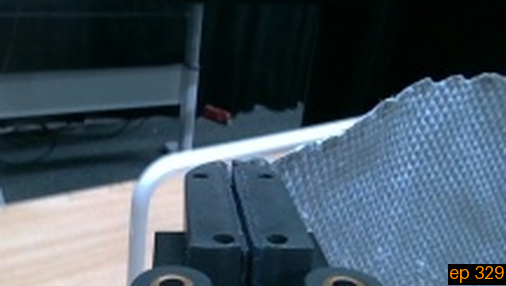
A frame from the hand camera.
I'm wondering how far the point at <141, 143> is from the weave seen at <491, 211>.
6.5 feet

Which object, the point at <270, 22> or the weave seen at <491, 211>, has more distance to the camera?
the point at <270, 22>

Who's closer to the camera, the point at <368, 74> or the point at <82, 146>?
the point at <368, 74>

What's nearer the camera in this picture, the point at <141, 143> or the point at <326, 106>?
the point at <326, 106>

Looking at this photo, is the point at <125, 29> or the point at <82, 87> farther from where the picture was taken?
the point at <125, 29>

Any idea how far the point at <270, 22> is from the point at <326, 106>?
3.2 feet

